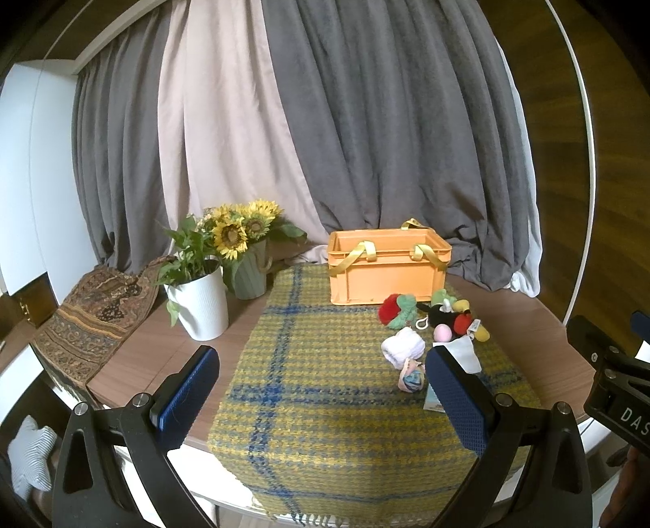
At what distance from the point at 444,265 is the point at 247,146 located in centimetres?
64.0

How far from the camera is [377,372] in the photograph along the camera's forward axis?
1.296ft

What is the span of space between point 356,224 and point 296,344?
417mm

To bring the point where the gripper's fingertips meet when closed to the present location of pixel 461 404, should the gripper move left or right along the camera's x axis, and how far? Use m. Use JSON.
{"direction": "right", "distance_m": 0.050}

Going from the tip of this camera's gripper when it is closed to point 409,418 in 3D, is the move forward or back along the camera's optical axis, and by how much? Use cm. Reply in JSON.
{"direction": "forward", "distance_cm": 16.9}

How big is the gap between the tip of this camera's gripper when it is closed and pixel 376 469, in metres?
0.244

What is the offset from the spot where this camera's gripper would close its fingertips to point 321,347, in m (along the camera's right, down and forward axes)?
(-0.001, 0.102, 0.340)

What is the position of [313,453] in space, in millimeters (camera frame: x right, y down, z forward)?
(-12, 229, 266)

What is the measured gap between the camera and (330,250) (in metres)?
0.560

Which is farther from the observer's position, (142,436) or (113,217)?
(113,217)

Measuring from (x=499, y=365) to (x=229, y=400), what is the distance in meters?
0.475

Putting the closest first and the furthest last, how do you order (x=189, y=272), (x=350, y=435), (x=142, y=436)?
1. (x=142, y=436)
2. (x=350, y=435)
3. (x=189, y=272)

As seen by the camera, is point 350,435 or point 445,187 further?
point 445,187

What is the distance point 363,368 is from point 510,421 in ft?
1.230

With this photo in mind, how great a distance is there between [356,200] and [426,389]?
1.792 feet

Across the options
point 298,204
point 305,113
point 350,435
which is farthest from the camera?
point 298,204

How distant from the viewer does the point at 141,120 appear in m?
0.597

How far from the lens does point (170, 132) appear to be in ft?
2.021

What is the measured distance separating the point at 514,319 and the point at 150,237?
47.14 inches

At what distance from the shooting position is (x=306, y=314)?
0.585 meters

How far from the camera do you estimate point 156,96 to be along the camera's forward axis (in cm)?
56.4

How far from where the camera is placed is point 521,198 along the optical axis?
1.551 feet

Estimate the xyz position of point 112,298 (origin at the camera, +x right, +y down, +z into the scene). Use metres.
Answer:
(-0.760, 0.079, 0.667)

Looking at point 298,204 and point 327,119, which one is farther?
point 298,204

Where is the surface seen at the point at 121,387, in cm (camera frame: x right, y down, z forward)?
(-42.5, 23.5, 36.2)

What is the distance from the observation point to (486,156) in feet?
1.596

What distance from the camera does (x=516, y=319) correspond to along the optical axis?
1.519 ft
